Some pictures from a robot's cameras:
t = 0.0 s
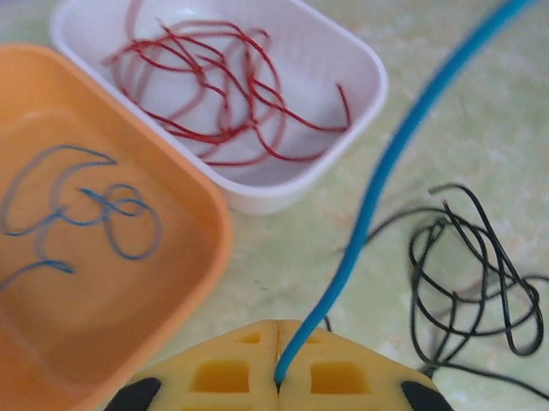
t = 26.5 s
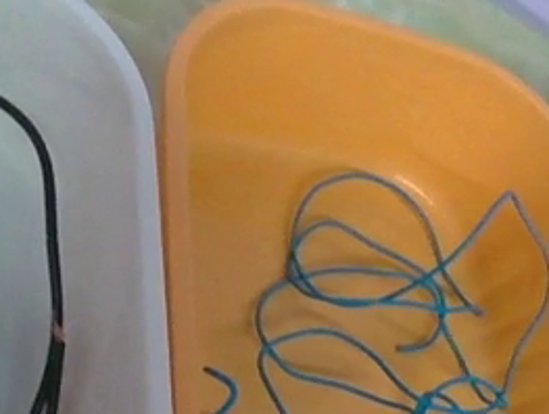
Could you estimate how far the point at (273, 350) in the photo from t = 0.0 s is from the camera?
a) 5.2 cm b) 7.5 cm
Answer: b)
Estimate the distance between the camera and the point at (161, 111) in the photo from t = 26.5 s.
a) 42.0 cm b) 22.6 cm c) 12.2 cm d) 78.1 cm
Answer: b)
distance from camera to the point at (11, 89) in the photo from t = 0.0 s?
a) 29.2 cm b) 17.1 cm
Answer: a)
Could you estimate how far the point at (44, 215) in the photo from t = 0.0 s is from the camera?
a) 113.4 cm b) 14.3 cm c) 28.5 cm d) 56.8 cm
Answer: c)
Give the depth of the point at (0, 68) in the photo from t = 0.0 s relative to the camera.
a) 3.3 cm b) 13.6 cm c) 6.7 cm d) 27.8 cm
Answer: d)
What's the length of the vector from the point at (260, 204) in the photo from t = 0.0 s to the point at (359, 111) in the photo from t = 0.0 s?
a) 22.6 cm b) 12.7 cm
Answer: b)
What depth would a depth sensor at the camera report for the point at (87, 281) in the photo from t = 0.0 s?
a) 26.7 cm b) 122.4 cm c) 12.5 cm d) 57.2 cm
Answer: a)
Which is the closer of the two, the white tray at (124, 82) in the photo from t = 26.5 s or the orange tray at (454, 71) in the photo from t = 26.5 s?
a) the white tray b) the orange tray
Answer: a)
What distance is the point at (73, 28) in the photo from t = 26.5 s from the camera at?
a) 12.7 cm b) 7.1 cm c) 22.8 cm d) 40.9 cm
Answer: c)
